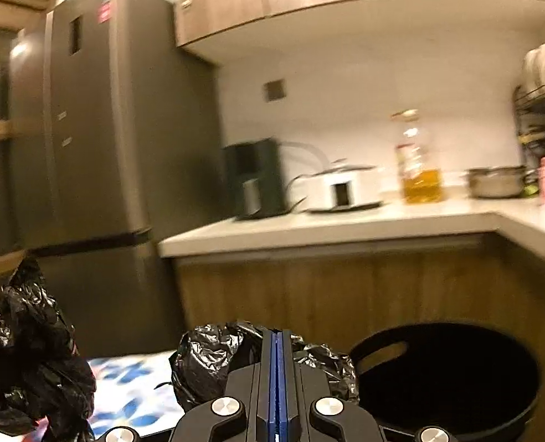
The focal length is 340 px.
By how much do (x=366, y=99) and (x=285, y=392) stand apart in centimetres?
140.2

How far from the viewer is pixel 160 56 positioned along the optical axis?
1.080m

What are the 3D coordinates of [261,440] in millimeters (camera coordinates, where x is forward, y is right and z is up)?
(69, -3, -53)

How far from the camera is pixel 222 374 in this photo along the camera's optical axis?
0.118 metres

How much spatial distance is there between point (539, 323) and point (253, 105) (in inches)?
53.55

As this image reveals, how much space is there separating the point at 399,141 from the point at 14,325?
1195mm

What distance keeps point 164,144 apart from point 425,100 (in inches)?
40.60

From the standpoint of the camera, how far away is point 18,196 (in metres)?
1.126

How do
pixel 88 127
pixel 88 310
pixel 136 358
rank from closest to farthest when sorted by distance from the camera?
pixel 136 358, pixel 88 127, pixel 88 310

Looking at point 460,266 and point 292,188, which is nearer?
point 460,266

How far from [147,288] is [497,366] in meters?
0.906

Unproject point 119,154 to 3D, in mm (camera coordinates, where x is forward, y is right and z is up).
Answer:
(899, -443, 204)

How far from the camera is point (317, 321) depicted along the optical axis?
91.7cm

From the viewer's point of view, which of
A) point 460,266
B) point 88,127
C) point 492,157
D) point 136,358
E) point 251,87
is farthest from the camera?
point 251,87

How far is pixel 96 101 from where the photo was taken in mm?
902

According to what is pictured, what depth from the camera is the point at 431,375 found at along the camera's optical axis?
0.385 m

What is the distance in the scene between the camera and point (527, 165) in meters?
1.113

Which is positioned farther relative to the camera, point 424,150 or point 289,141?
point 289,141

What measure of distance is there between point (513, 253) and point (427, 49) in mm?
977

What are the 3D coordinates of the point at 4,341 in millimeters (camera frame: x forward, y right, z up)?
(123, -138, -57)

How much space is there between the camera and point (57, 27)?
93.0 centimetres

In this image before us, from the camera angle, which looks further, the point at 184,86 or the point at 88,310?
the point at 184,86

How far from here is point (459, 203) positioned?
0.953 meters
